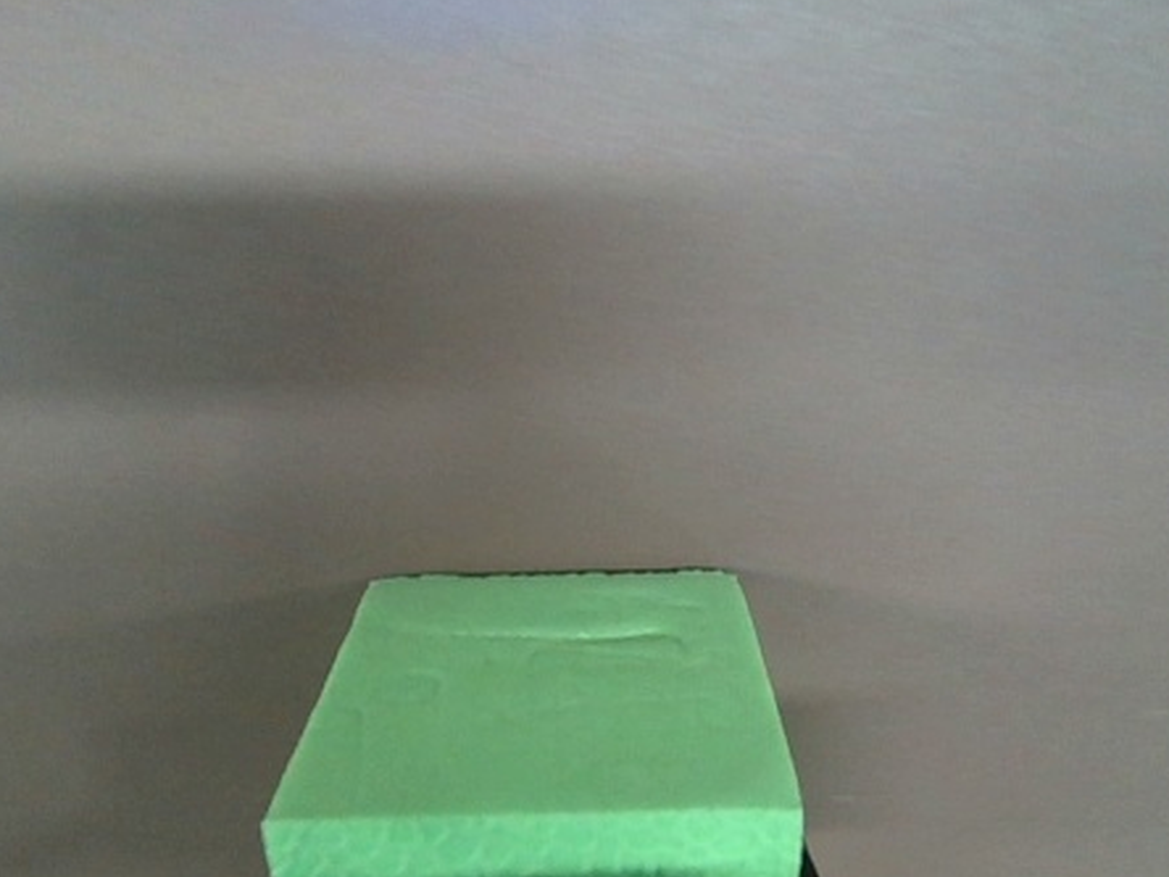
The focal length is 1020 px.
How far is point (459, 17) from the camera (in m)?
0.136
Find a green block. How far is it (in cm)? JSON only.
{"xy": [533, 825], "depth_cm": 10.9}
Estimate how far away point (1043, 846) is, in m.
0.186
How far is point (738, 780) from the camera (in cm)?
11.5
